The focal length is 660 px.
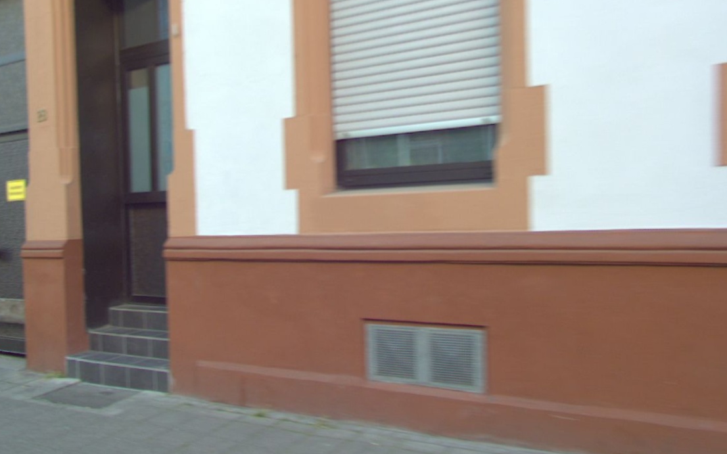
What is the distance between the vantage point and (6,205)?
21.0 feet

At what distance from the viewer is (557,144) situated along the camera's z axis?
3.80 metres

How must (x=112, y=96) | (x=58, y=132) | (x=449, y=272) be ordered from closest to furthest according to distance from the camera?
1. (x=449, y=272)
2. (x=58, y=132)
3. (x=112, y=96)

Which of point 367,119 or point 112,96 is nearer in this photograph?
point 367,119

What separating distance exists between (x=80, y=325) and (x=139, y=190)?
1.39m

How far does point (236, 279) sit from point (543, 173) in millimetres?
2244

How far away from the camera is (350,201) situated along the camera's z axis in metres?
4.38

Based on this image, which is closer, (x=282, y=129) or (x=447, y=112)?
(x=447, y=112)

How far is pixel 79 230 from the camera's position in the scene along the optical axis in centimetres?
576

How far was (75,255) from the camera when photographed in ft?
18.7

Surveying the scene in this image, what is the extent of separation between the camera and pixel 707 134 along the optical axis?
3.49 meters

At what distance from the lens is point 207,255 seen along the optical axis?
4.84m

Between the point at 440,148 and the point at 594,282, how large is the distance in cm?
132

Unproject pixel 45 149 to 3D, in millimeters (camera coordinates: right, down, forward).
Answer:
(-2923, -697, 5772)

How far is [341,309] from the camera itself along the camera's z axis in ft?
14.3

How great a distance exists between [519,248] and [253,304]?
75.7 inches

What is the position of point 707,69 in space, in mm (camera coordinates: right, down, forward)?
(1708, -766, 3481)

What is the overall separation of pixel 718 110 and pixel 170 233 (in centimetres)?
370

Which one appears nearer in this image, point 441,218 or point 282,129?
point 441,218

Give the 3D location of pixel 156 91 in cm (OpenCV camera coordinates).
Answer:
(-195, -124, 602)

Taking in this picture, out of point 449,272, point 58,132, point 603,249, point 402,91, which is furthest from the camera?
point 58,132

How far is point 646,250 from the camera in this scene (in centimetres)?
356

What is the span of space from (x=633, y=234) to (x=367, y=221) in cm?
156
